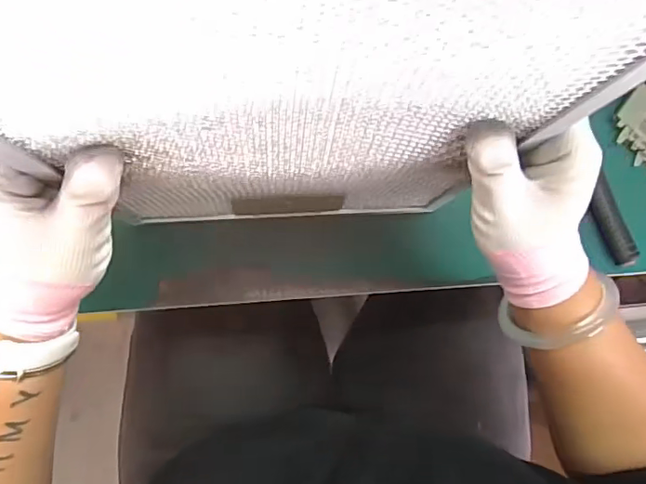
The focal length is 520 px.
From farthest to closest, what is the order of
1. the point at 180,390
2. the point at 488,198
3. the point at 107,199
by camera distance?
1. the point at 180,390
2. the point at 488,198
3. the point at 107,199

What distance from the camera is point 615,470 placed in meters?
0.340

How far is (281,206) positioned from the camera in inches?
15.95

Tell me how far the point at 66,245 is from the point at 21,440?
0.138 metres

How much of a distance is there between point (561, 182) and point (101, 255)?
24.2 cm

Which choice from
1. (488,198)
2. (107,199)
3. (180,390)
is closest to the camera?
(107,199)

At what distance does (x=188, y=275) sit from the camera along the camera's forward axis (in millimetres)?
455

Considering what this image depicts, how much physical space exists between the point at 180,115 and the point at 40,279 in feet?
0.357

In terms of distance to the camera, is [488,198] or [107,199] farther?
[488,198]

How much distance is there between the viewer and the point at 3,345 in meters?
0.280

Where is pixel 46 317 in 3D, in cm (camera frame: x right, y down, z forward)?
(-14.7, 4.1, 27.6)

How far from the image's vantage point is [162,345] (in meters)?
0.567

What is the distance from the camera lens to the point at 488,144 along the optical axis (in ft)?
0.859

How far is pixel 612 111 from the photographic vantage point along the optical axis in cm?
47.9

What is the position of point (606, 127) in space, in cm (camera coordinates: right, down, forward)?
(25.7, -10.3, 48.0)

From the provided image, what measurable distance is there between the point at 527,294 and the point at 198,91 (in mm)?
227

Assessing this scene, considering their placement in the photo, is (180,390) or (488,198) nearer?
(488,198)

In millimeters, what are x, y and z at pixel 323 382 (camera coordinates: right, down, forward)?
(0, 169, 617)

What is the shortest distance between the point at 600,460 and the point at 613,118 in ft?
0.986

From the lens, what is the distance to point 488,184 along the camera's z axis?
275mm

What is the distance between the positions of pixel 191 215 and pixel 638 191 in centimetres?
41.2

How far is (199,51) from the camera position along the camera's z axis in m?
0.248

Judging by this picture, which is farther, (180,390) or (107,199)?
(180,390)
